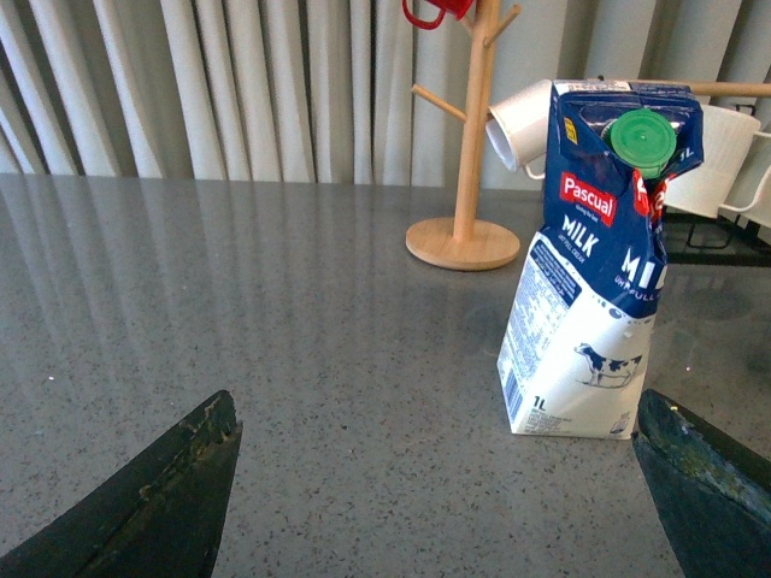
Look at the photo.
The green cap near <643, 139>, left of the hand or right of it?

right

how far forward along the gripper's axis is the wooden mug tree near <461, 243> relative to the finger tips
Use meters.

approximately 0.406 m

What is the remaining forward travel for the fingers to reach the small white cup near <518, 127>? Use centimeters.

approximately 39.3 cm

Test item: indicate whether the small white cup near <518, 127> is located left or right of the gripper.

right

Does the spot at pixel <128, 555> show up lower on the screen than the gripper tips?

yes

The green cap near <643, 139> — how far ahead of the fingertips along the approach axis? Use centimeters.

approximately 14.8 cm

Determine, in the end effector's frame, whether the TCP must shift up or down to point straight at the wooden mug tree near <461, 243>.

down

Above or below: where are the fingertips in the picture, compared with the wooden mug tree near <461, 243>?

below

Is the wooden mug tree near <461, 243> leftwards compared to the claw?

no

